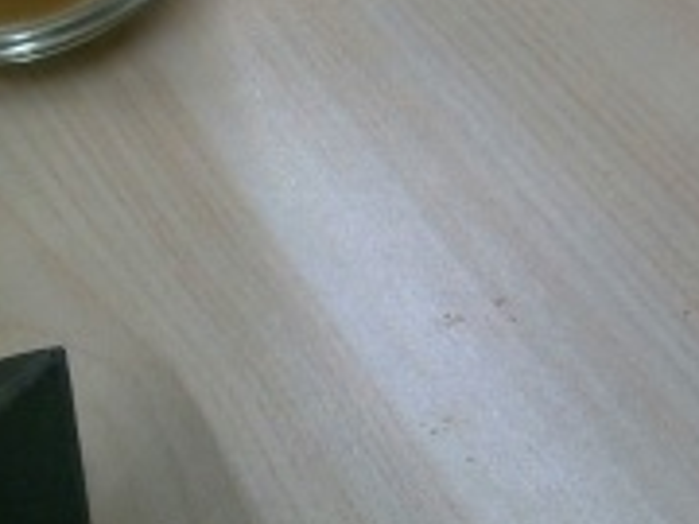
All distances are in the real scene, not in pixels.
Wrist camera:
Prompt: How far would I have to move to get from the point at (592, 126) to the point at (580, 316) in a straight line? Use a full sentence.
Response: The vector from the point at (592, 126) to the point at (580, 316) has a length of 38 millimeters.

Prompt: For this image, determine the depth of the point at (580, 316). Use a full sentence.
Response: The camera is separated from the point at (580, 316) by 129 millimeters.

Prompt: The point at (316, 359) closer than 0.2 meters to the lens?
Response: yes

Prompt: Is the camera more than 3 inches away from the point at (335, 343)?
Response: yes

